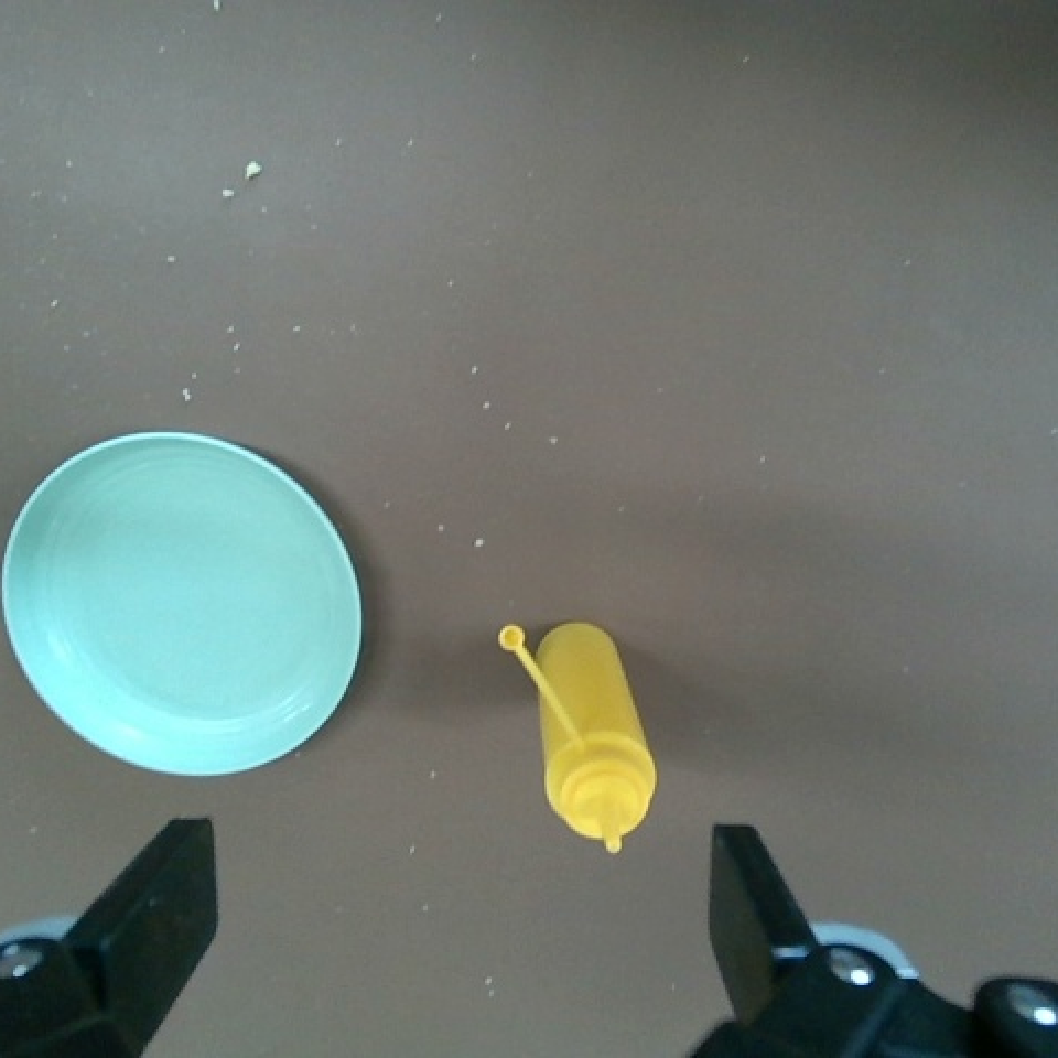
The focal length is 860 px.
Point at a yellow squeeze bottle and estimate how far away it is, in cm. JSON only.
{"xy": [598, 759], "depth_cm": 35.3}
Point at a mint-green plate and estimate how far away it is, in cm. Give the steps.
Location: (181, 596)
Endpoints: (3, 603), (360, 603)
Span in pixels = 360 - 3 = 357 px
True span ≈ 19.7 cm
Depth = focal length · true span / span in pixels = 860 · 19.7 / 357 = 47.5 cm
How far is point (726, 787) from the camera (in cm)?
51.8
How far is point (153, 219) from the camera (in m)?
0.442
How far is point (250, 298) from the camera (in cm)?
45.1
